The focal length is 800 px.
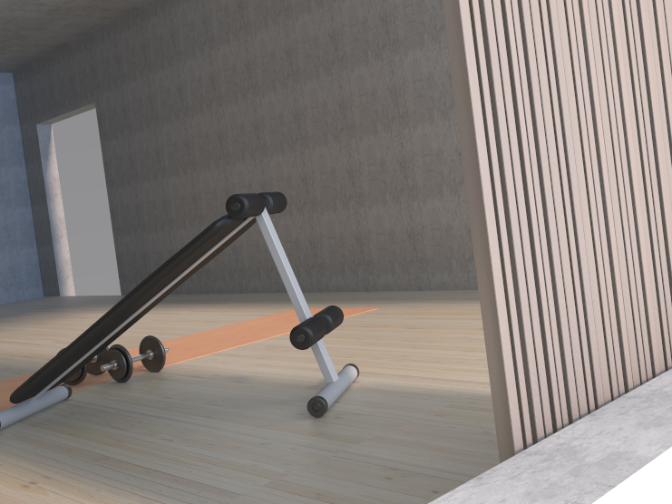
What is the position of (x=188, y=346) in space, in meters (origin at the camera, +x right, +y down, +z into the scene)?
(-0.81, 0.52, 4.38)

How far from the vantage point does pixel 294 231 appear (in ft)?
21.0

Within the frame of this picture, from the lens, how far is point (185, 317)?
575 centimetres

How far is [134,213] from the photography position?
8.07 metres

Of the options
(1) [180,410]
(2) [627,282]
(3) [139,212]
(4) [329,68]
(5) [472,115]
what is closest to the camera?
(5) [472,115]

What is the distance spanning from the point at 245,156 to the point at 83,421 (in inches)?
159

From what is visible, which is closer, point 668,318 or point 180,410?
point 668,318

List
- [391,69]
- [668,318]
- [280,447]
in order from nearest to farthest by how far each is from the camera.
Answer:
[668,318] < [280,447] < [391,69]

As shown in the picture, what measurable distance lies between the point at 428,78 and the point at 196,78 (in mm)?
2587

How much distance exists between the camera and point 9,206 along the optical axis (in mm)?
9558

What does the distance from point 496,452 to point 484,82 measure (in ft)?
3.65

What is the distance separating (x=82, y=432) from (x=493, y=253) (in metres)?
1.98

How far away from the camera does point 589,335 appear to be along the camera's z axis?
147 centimetres

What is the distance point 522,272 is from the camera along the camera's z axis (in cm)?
132

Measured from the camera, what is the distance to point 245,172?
6.75m

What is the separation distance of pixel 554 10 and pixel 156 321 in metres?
4.72

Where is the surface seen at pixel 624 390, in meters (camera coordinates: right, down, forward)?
(0.54, 0.26, 1.54)

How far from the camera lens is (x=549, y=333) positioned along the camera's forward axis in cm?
137

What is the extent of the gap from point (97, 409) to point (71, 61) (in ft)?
21.0

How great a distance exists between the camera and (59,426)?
291 centimetres

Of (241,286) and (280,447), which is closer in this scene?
(280,447)

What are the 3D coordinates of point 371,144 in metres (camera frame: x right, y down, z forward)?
(0.25, -0.77, 5.72)

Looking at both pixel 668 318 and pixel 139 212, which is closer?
pixel 668 318
